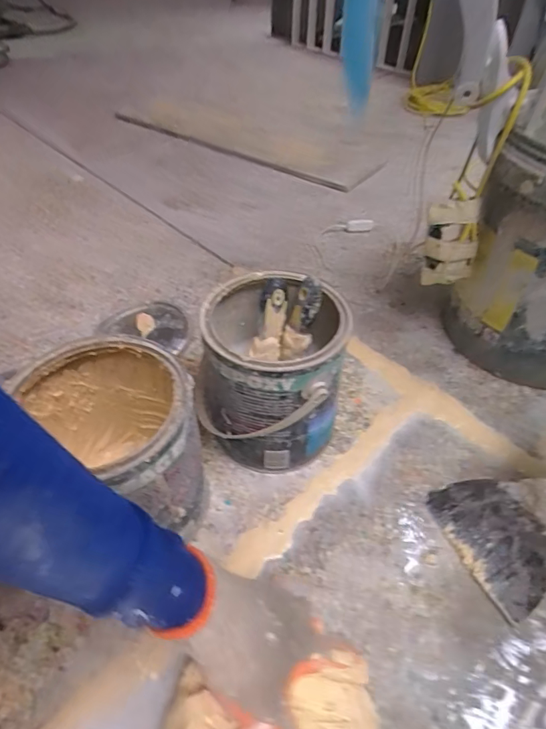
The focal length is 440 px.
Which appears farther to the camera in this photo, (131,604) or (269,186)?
(269,186)

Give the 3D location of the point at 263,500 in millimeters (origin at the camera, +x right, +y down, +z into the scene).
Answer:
(-12, 164, 538)

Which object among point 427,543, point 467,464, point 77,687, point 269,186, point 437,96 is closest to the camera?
point 77,687

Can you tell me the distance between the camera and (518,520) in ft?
1.61

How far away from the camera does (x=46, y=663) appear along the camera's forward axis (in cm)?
41.9

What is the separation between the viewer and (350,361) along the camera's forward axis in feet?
2.34

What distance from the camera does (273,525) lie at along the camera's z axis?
51.5cm

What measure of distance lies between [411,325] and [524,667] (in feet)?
1.64

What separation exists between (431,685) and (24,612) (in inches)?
15.89

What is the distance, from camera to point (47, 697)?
0.40 m

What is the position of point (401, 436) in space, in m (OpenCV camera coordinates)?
(0.177, 0.099, 0.611)

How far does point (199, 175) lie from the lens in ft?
3.98

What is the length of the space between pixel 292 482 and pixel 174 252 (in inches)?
22.64

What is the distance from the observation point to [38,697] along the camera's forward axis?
0.40 m

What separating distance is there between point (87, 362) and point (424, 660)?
449 mm

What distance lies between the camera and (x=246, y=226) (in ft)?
3.38

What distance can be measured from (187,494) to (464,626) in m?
0.31

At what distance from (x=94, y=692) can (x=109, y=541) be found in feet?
0.82

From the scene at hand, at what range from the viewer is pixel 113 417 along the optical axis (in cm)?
53.3

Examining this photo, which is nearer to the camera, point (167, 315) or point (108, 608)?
point (108, 608)

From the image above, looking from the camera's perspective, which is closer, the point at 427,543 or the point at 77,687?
the point at 77,687

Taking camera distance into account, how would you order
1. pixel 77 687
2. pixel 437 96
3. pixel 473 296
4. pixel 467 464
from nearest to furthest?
pixel 77 687
pixel 467 464
pixel 473 296
pixel 437 96

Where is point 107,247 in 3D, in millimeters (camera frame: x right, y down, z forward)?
(-349, -246, 936)
